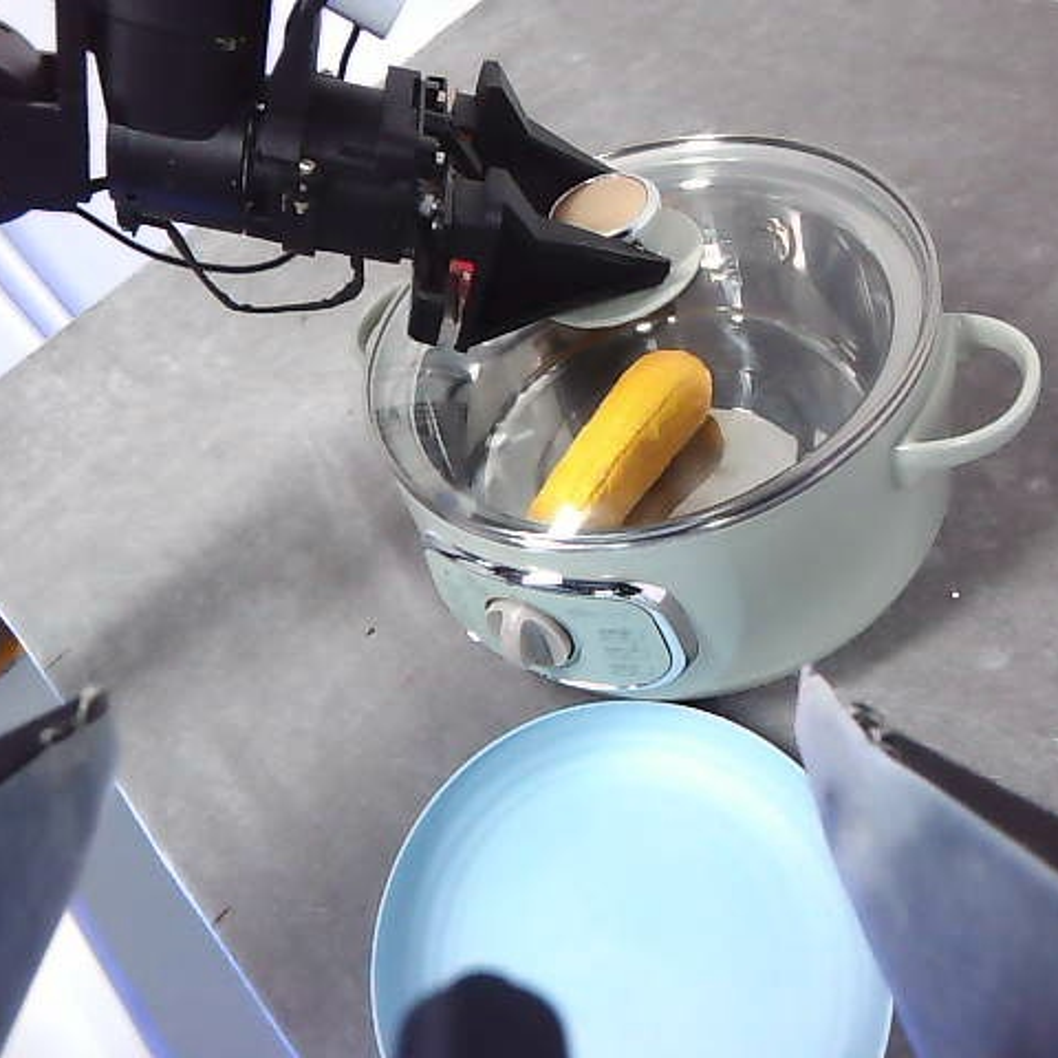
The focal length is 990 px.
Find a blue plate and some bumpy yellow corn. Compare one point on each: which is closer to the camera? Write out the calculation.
Blue plate: pixel (622, 860), depth ~ 8.7 cm
Bumpy yellow corn: pixel (657, 402), depth ~ 45.8 cm
Comparison: 8.7 < 45.8
Closer: blue plate
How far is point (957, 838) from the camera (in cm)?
7.7
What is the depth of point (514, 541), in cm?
37.4
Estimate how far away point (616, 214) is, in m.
0.37
